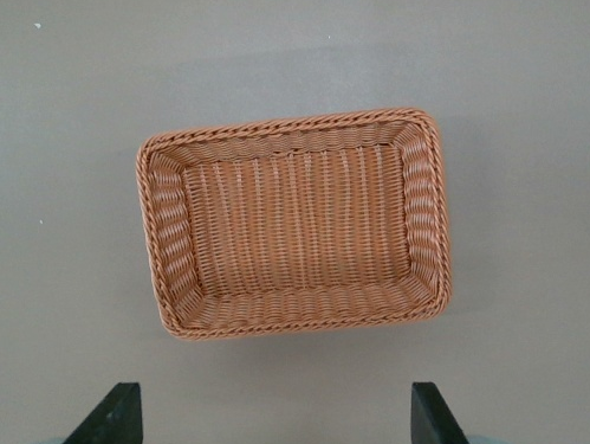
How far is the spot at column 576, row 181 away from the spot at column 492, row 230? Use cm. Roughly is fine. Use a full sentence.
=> The direct distance between the spot at column 576, row 181 and the spot at column 492, row 230 works out to 12 centimeters.
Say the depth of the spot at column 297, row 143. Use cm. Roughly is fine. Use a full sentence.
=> Looking through the camera, the spot at column 297, row 143 is about 55 centimeters away.
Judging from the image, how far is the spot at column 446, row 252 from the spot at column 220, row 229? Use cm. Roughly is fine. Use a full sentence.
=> The spot at column 446, row 252 and the spot at column 220, row 229 are 28 centimeters apart.
